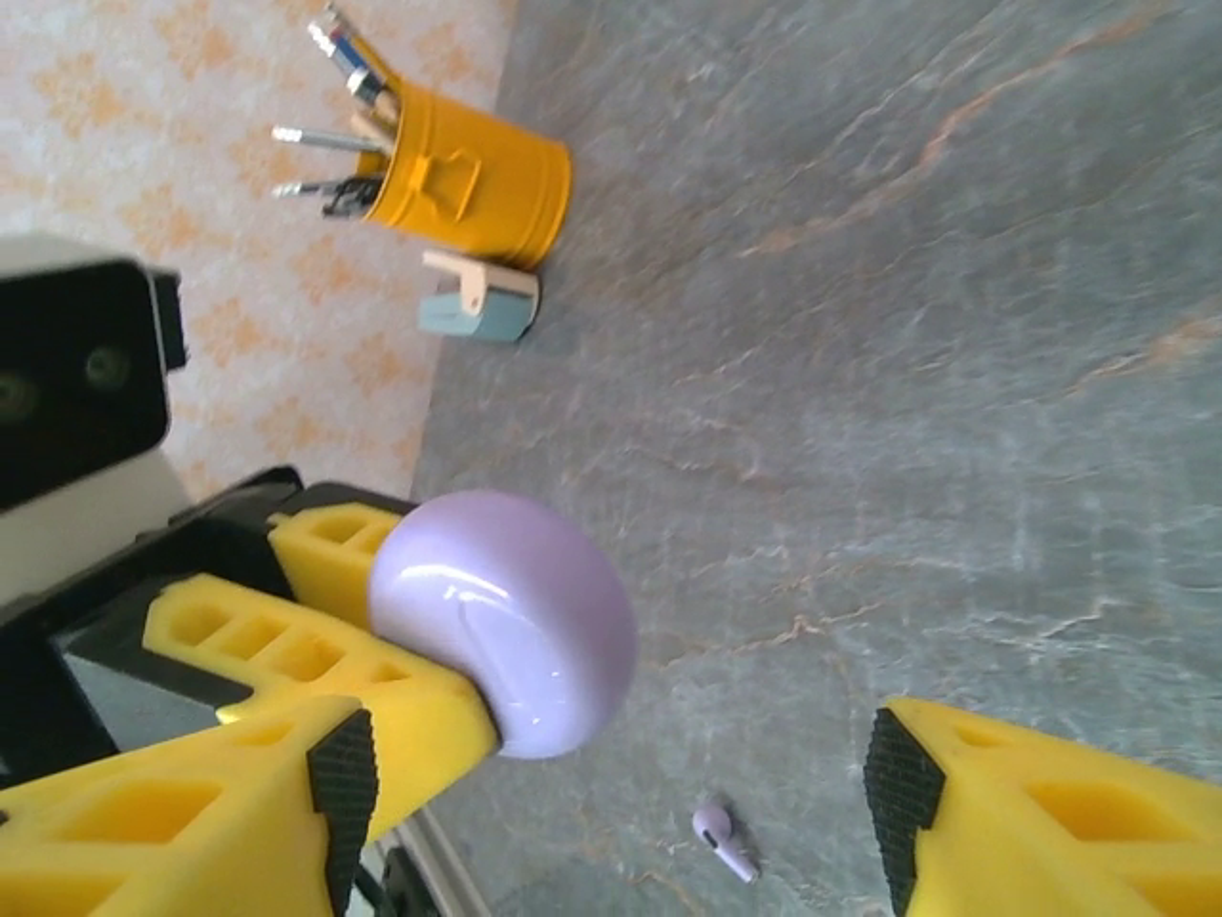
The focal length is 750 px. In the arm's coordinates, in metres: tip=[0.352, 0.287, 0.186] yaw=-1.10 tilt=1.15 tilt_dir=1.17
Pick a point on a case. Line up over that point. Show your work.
Case: at (508, 623)
Spot straight below the gripper: (1170, 714)
Error right in the image ≈ -0.024 m
Error up in the image ≈ 0.015 m
Image right, in the arm's axes = (cos(yaw), sin(yaw)) = (cos(-1.10), sin(-1.10)) = (0.454, -0.891)
Image up, in the arm's axes = (-sin(yaw), cos(yaw)) = (0.891, 0.454)
Move = error right * image right + error up * image up = -0.024 * (0.454, -0.891) + 0.015 * (0.891, 0.454) = (0.002, 0.028) m
Target = tip + move = (0.352, 0.287) + (0.002, 0.028) = (0.354, 0.315) m
Length of the move = sqrt(0.002^2 + 0.028^2) = 0.028 m
Lined up already (within 0.02 m)? 0.028 >= 0.02, so no
